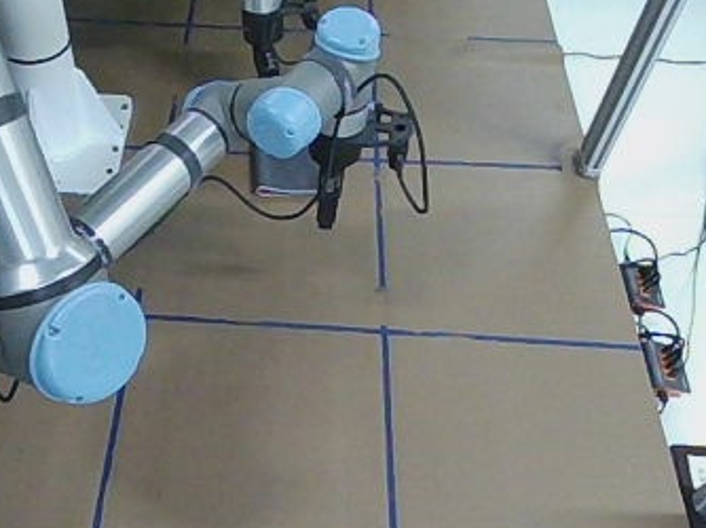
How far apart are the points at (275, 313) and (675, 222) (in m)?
0.849
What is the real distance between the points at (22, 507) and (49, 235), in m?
0.511
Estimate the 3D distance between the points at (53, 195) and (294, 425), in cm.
57.4
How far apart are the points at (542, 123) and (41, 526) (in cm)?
119.8
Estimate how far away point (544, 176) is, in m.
1.445
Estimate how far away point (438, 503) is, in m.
1.069
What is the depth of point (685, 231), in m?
1.506
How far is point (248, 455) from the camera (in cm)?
111.5
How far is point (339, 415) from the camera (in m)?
1.151
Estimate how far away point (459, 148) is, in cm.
149.9
